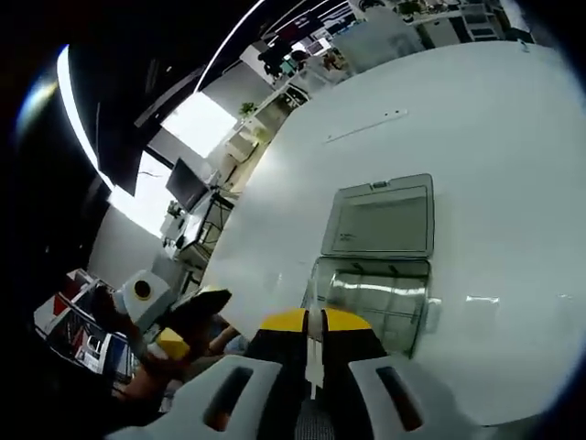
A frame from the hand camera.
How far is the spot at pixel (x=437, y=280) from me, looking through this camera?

19.1 cm

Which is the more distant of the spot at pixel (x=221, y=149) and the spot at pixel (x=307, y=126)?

the spot at pixel (x=221, y=149)

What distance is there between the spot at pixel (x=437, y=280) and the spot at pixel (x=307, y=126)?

76.7 cm

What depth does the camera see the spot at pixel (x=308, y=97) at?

196.4 cm

